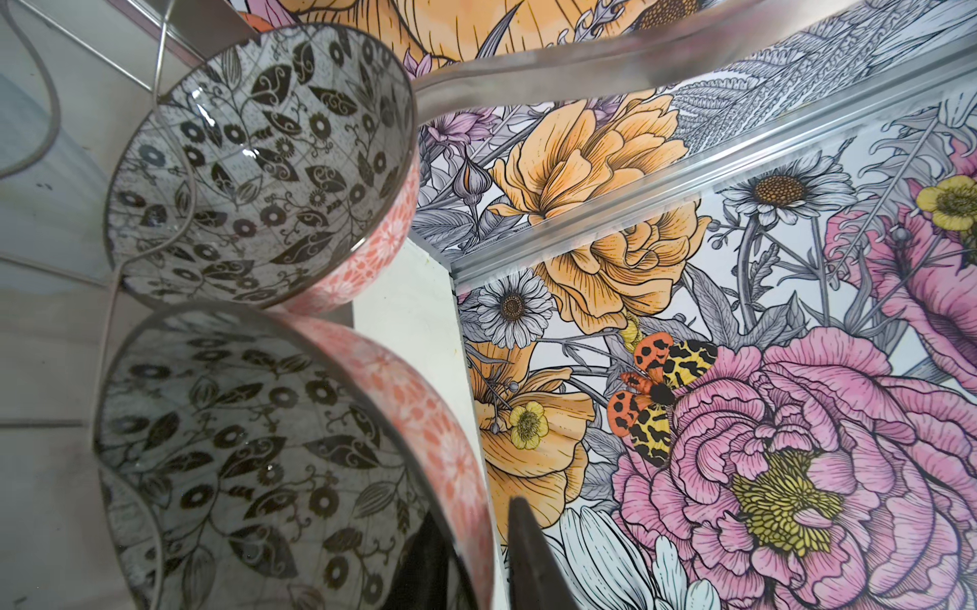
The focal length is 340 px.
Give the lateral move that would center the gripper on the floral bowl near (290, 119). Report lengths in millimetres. Compared with the fingertips, the floral bowl near (290, 119) sits off to the side by 85 mm left.
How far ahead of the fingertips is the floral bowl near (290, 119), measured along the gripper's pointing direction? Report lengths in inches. The forward offset of the floral bowl near (290, 119) from the gripper's fingertips along the gripper's pointing direction is 4.8 in.
